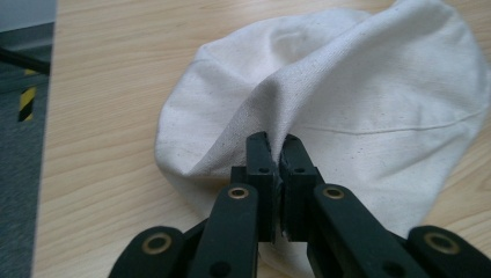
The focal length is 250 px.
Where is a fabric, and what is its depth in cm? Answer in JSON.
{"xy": [361, 81], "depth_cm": 13.7}
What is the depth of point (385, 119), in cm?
14.0
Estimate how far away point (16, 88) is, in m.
1.085
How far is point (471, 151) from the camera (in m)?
0.182
